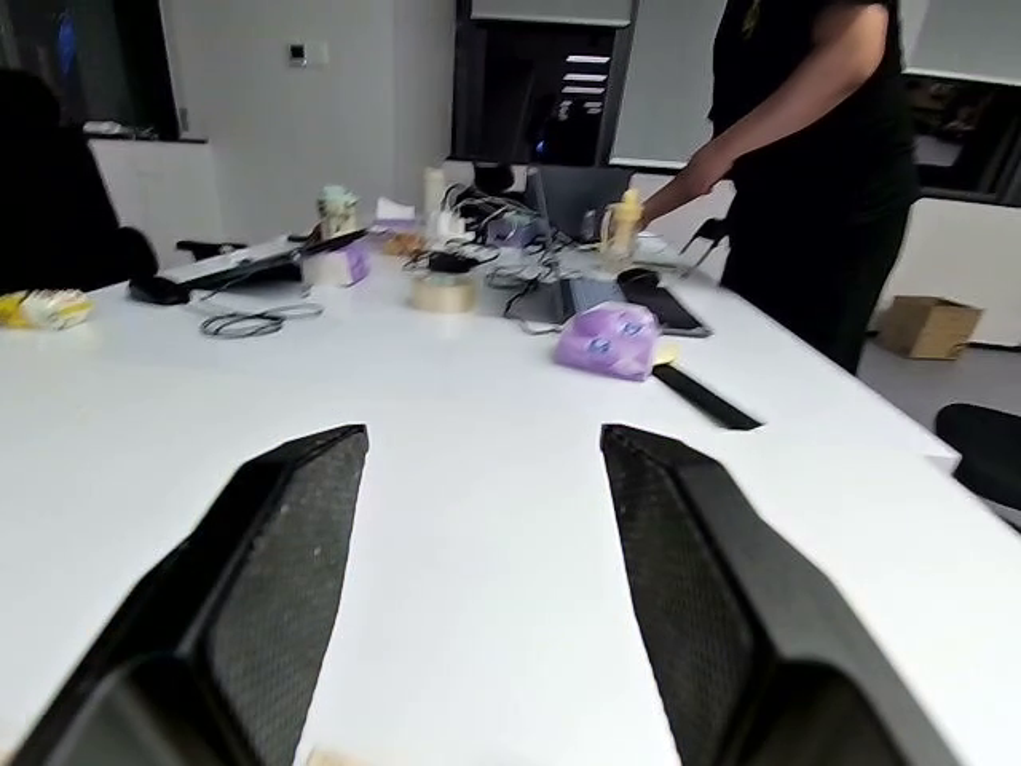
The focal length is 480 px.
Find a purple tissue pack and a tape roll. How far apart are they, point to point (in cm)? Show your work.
Purple tissue pack: at (611, 339), depth ≈ 57.9 cm
Tape roll: at (437, 294), depth ≈ 78.3 cm
Gap across the image ≈ 25.5 cm
Depth gap = 78.3 - 57.9 = 20.4 cm
Straight-line distance = √(gap across the image² + depth gap²) = √(25.5² + 20.4²) = 32.7 cm
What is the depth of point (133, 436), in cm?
41.5
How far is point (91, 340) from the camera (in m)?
0.60
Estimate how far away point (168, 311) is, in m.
0.71
